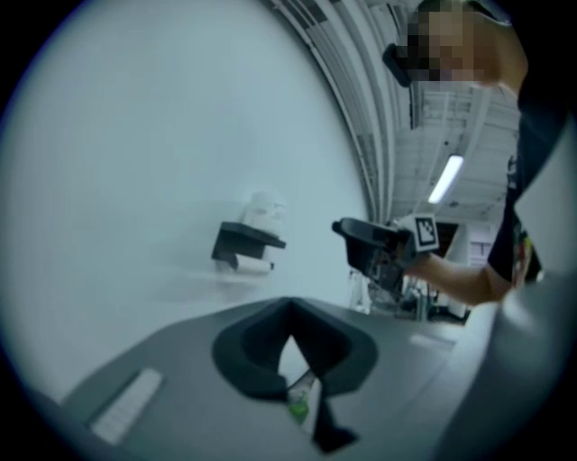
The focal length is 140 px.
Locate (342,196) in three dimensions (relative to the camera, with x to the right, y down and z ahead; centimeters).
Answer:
(47.3, -30.7, 115.7)

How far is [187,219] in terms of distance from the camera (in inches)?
10.26

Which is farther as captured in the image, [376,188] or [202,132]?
[376,188]

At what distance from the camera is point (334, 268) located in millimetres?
1133

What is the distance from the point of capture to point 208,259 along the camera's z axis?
0.304 meters

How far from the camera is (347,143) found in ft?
4.278

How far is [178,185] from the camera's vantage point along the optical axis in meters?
0.235

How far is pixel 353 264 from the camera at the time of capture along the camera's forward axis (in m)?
0.297

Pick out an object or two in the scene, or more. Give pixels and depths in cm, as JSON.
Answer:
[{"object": "roll", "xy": [264, 209], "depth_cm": 32.1}, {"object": "holder", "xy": [245, 241], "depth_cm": 39.1}]

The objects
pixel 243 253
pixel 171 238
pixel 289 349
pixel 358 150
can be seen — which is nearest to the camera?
pixel 171 238

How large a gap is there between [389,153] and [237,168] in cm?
178.6

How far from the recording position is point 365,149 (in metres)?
1.423

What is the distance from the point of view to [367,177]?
1.778 metres

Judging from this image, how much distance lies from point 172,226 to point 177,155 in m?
0.155

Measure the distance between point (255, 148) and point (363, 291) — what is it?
2.331 m

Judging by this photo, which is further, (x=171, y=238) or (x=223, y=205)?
(x=223, y=205)

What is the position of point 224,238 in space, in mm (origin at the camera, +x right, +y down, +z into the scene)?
(-169, 19, 336)

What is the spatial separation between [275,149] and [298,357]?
3.970ft
